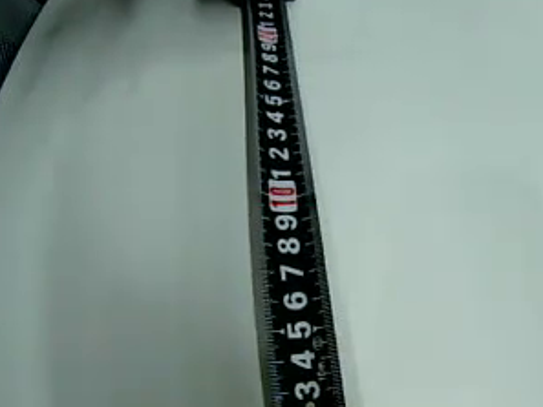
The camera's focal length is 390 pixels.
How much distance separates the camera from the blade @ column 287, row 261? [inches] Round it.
5in.

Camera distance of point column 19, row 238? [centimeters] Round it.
17cm.

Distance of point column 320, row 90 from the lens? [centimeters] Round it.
18cm.

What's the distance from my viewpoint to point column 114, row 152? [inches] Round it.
7in.

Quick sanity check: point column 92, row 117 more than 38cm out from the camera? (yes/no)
No.

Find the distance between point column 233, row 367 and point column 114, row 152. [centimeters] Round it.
11cm.

